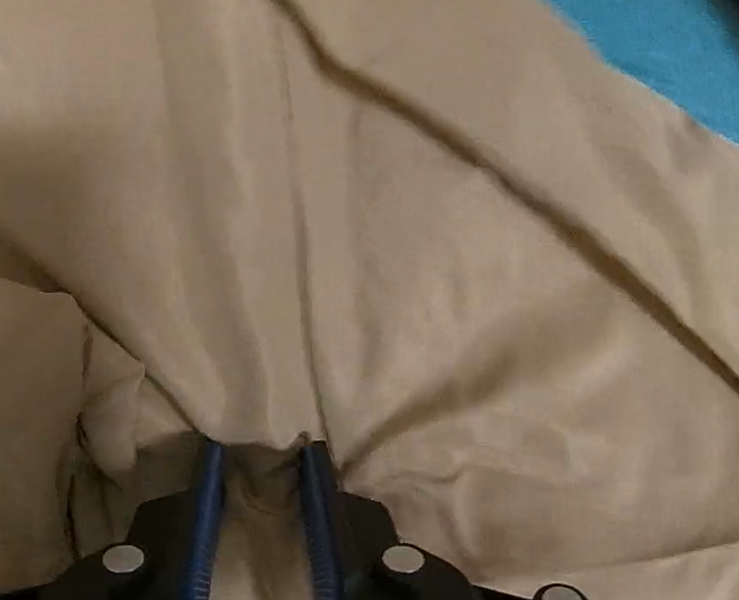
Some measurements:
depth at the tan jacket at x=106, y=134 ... 3.7in
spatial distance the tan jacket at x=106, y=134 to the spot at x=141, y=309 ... 1.4in
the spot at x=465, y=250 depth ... 4.7in
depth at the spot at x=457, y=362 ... 4.6in
